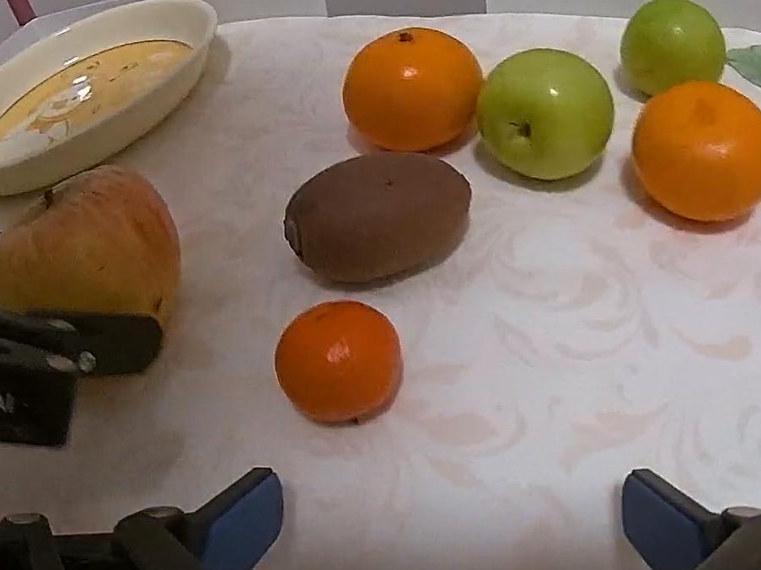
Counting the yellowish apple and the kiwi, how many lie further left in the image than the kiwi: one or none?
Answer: one
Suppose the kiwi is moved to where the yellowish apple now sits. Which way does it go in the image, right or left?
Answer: left
